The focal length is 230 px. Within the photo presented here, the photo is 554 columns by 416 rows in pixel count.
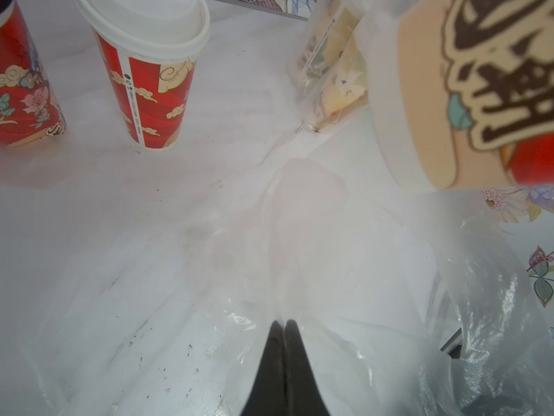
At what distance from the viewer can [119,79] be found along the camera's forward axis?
0.199 metres

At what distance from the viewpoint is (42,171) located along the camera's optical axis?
0.835 ft

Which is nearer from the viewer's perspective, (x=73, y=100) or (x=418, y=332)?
(x=73, y=100)

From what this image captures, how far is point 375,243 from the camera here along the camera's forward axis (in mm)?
416

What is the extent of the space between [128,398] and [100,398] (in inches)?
0.91

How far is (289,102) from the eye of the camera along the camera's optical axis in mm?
433

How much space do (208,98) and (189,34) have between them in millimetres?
191

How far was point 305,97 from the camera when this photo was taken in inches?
17.65

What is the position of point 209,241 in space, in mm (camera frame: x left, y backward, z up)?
(87, -306, -41)

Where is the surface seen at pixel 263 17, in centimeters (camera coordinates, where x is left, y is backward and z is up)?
(2.6, -46.9, 36.5)

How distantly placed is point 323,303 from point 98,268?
0.924ft

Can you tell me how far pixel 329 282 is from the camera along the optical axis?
0.359 m

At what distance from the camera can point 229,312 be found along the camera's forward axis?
0.294 metres

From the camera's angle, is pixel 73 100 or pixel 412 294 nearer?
pixel 73 100

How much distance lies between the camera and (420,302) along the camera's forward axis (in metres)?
0.412

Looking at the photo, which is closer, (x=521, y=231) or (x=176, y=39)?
(x=176, y=39)

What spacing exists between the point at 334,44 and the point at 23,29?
34.7 centimetres

